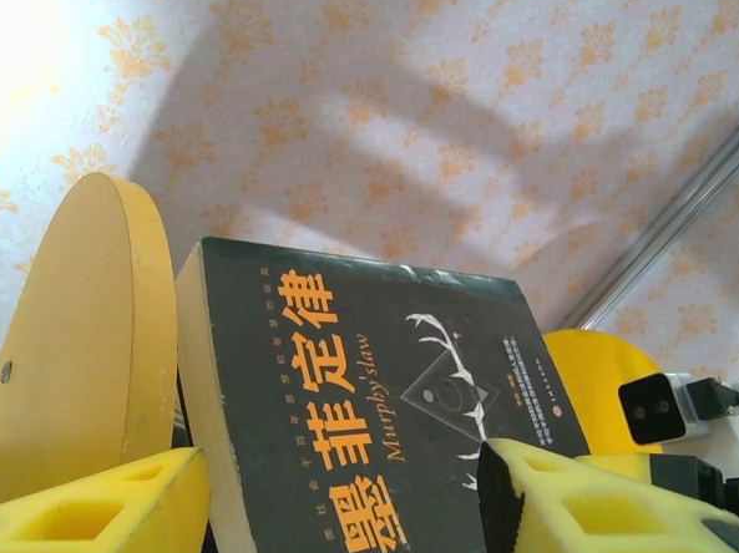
### gripper pushed 64mm where it points... still short of the antler-covered top book at 347,384? Return JSON.
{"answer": true}

### am I lined up on the antler-covered top book at 347,384 to within 30mm
Return JSON.
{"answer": false}

